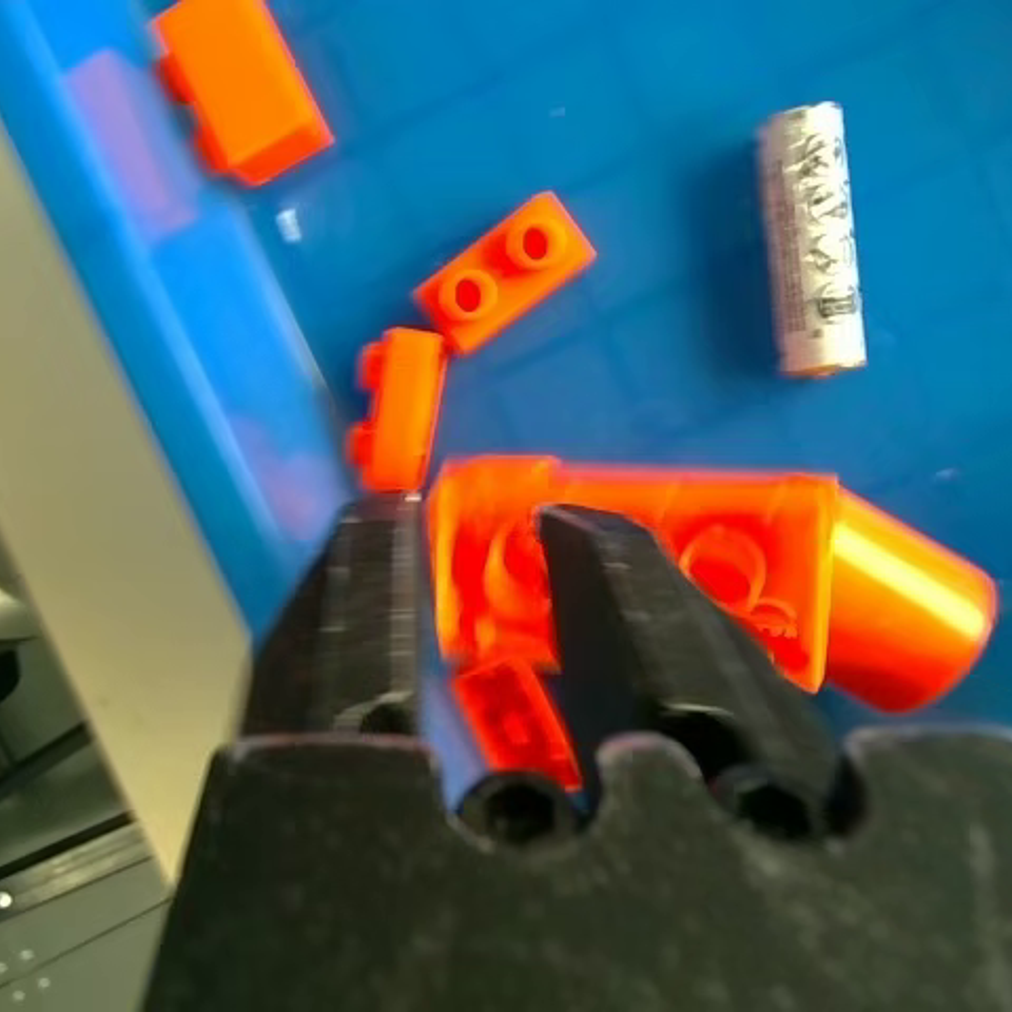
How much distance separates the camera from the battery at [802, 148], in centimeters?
Approx. 15.1 centimeters
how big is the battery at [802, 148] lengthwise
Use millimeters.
Approx. 49 millimeters
